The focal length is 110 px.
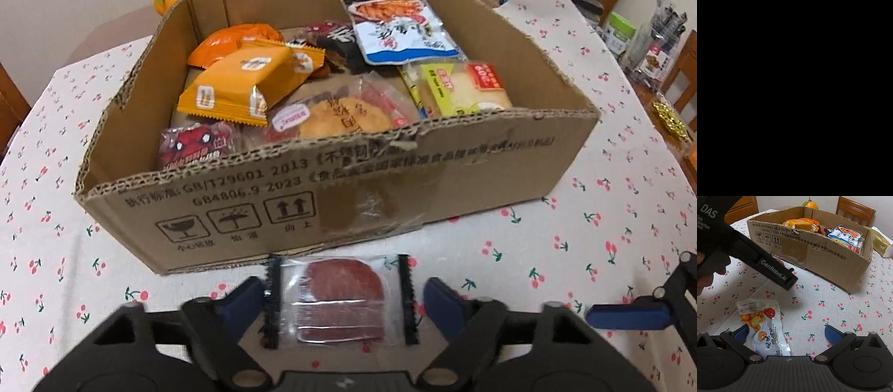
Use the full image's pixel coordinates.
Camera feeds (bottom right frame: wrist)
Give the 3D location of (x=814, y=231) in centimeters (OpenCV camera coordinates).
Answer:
(5.2, -16.5, 26.2)

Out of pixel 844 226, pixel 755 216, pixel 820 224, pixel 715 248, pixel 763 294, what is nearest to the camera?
pixel 715 248

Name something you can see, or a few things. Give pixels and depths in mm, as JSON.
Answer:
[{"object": "white snack pouch", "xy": [762, 324], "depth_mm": 136}]

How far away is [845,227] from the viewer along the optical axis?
0.986ft

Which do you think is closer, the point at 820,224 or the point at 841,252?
the point at 841,252

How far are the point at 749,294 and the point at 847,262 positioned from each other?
0.17 metres

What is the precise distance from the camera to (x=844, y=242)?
20.5 cm

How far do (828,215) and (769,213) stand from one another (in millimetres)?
201

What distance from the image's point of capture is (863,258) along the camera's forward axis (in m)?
0.13

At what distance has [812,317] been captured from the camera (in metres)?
0.16

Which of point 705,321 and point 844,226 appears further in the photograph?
point 844,226

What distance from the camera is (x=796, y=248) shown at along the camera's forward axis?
0.19 metres

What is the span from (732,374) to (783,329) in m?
0.12

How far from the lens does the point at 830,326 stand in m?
0.13

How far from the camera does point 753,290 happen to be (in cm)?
18.4

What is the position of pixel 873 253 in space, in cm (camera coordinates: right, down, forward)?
(27.7, -14.4, 30.4)

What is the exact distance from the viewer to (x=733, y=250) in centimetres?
8.5

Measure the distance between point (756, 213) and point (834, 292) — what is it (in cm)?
62.7
